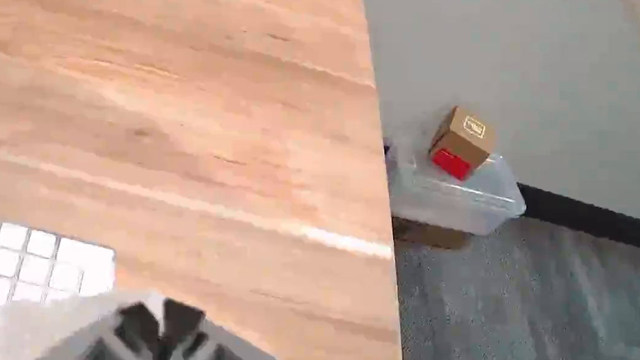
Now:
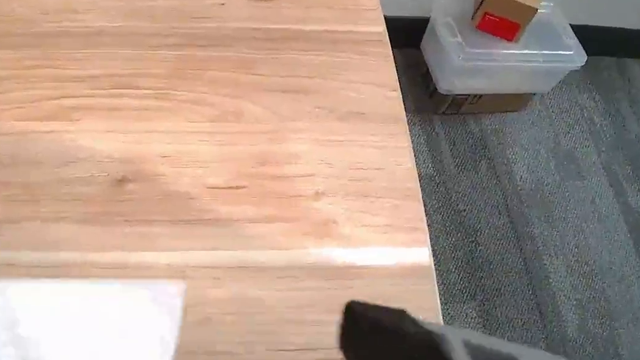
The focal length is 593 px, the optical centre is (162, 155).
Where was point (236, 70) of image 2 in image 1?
[248, 80]
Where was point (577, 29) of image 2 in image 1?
[521, 186]
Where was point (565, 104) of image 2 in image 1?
[498, 254]
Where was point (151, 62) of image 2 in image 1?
[179, 56]
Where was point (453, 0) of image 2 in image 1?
[414, 136]
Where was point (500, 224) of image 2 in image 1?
[424, 346]
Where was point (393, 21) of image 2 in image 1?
hidden
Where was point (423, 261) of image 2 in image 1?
[383, 256]
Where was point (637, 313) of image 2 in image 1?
out of view
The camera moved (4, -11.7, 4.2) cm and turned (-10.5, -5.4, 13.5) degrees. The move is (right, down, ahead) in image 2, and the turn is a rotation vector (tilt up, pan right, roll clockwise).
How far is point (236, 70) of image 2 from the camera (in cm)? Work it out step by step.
In image 1: (248, 80)
Lens distortion: small
With the camera's turn undone = (248, 80) rotated by (10.5, 5.4, -13.5) degrees = (276, -62)
Shift in y = -62 − 70 = -132 px
Pixels from centre = -62 − 155 = -217 px
Depth = (focal length × move down − pixels from centre × move ahead) ÷ shift = (593 × (-11.7) − (-217) × 4.2) ÷ (-132) = (-6938.1 − (-911.4)) ÷ (-132) = -6026.7 ÷ (-132) = 45.7 cm
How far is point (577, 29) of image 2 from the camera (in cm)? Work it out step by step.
In image 1: (521, 186)
Lens distortion: too large to triangulate
Depth ≈ 142.4 cm
